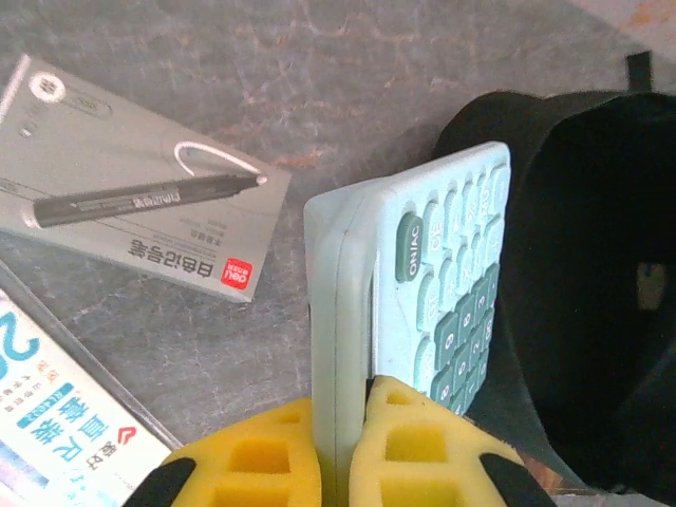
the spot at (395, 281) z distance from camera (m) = 0.096
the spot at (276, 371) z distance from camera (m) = 0.288
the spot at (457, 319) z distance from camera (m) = 0.146
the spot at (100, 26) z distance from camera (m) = 0.244
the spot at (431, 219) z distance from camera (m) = 0.110
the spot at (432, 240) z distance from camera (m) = 0.113
